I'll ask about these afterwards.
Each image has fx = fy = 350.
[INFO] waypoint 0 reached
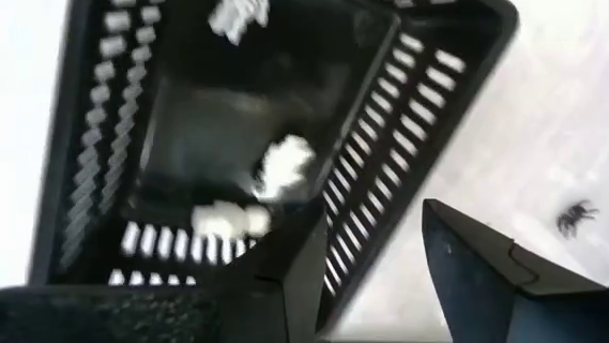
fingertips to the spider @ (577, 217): 235 mm
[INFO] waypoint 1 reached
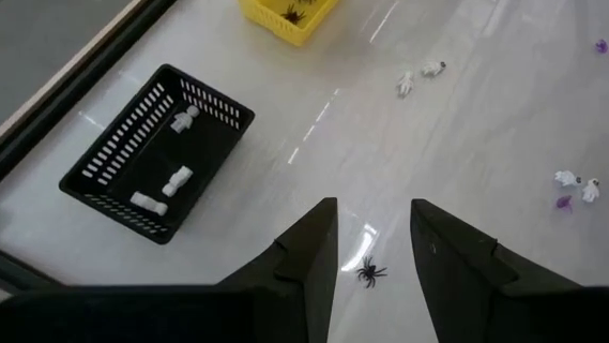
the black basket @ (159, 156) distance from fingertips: 343 mm
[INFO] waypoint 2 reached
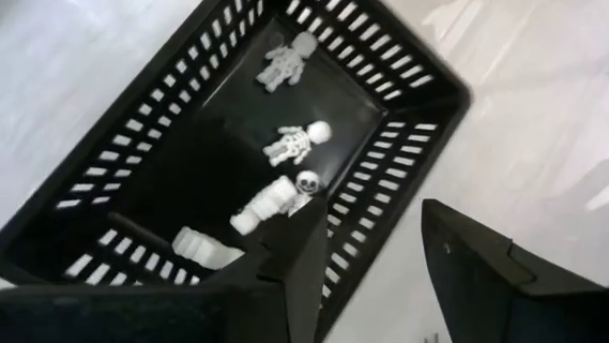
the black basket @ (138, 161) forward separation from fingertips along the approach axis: 44 mm
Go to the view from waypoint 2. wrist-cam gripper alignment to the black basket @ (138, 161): 101 mm left and 0 mm up
